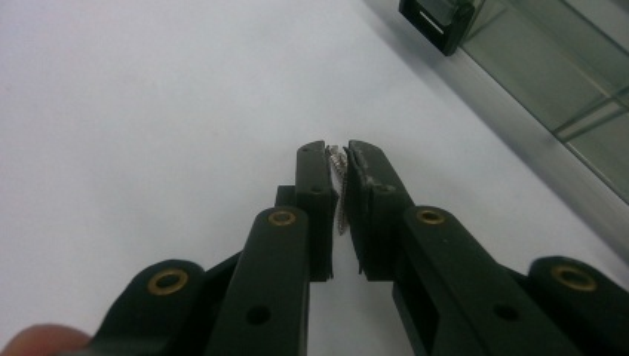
Query: how far away is point (562,45) from the camera in this shot
Options: 133 millimeters | 82 millimeters
Result: 82 millimeters
Query: What depth does the camera see point (368,289) at?
Options: 51 millimeters | 515 millimeters | 238 millimeters | 110 millimeters
Result: 110 millimeters
Query: distance from camera to point (515,238)?
Options: 70 millimeters | 107 millimeters
Result: 107 millimeters
Query: depth of point (401,266)
Options: 20 millimeters | 38 millimeters | 75 millimeters
Result: 75 millimeters
Query: How far into the scene is point (270,149), counting from the camera?
Options: 195 millimeters | 124 millimeters
Result: 124 millimeters
Query: Along the viewing direction, how far away is point (524,227)?
Options: 55 millimeters | 208 millimeters | 107 millimeters
Result: 107 millimeters
